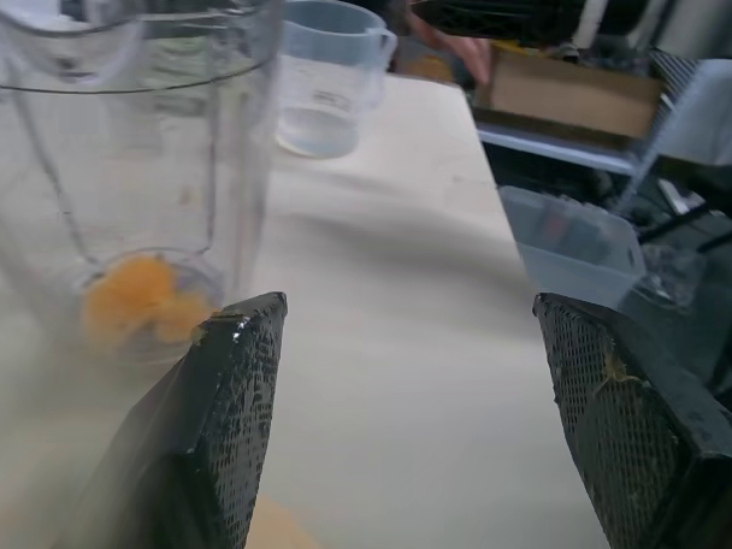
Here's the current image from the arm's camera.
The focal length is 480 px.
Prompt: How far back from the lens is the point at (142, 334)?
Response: 19.8 centimetres

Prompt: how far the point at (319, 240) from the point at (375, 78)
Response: 17.5 centimetres

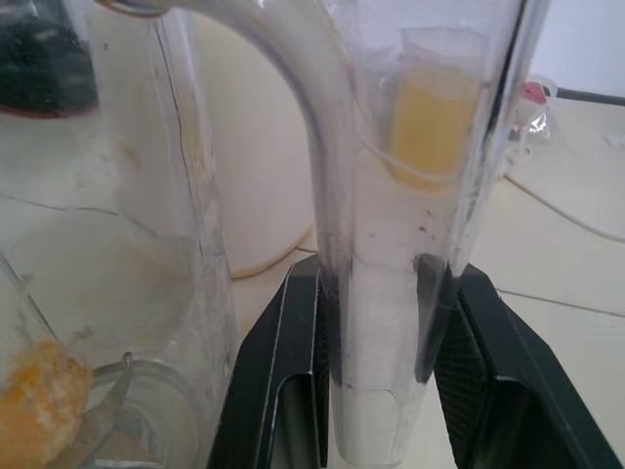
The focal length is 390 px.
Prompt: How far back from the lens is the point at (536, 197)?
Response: 32.1 centimetres

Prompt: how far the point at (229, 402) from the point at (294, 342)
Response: 1.3 centimetres

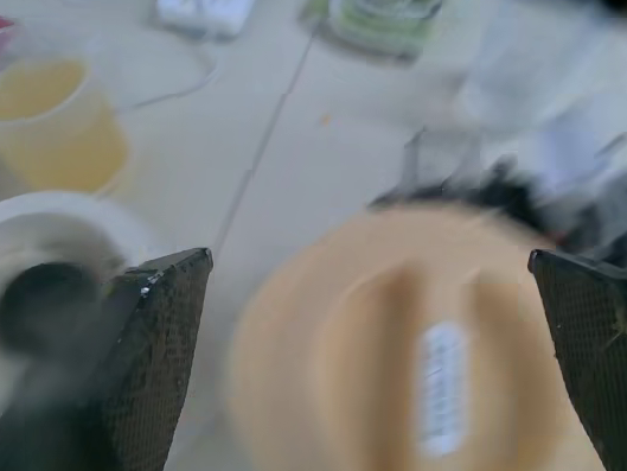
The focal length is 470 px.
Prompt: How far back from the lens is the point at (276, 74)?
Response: 48.2 centimetres

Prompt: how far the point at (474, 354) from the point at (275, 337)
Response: 6.7 centimetres

